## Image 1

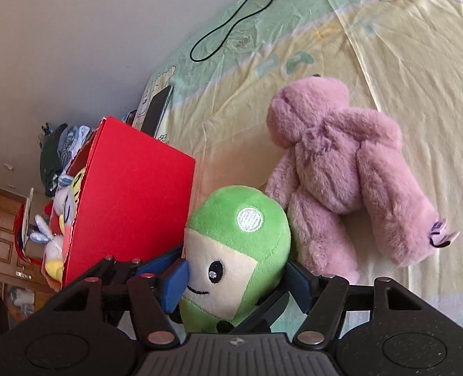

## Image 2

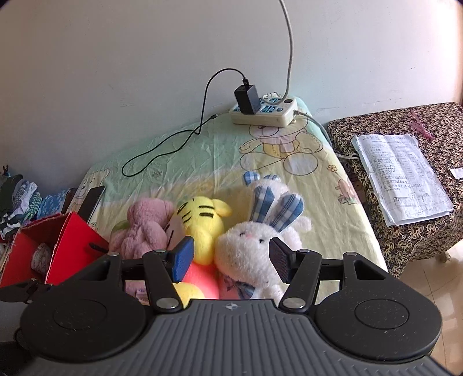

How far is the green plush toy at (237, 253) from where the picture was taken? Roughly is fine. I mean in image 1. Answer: approx. 0.12 m
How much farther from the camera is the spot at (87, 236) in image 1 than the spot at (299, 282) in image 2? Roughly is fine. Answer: 0.13 m
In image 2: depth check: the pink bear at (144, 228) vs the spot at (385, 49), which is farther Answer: the spot at (385, 49)
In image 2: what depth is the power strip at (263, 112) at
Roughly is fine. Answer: approx. 0.48 m
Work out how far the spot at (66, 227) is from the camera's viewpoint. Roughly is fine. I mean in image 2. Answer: approx. 0.26 m
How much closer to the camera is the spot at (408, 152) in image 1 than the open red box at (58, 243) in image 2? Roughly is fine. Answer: 0.10 m
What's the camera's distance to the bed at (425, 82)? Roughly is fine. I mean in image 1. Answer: approx. 0.14 m
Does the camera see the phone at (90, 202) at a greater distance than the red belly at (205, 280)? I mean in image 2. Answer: yep
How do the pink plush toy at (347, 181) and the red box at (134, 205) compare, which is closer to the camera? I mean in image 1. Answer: the pink plush toy
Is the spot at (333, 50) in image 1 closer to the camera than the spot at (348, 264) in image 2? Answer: nope
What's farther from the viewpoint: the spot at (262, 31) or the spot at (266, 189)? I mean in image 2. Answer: the spot at (262, 31)
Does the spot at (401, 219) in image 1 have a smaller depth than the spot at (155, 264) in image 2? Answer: nope
